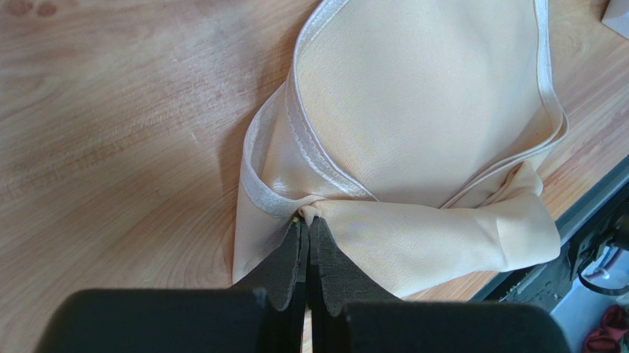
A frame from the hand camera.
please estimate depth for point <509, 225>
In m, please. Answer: 0.211 m
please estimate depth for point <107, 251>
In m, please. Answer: 0.113 m
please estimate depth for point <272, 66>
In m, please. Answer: 0.124 m
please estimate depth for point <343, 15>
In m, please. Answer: 0.134 m
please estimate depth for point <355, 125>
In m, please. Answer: 0.155 m
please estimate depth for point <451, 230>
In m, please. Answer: 0.191 m
